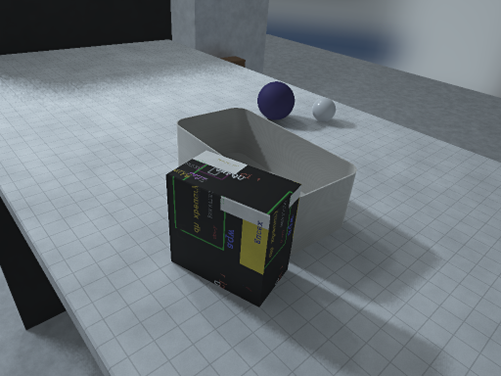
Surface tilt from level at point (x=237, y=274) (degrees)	90
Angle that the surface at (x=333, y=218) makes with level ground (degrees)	90
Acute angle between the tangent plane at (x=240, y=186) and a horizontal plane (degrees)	0
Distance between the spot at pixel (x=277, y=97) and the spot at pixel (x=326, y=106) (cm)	9
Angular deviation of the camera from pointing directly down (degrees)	58
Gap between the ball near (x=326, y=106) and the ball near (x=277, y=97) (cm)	3
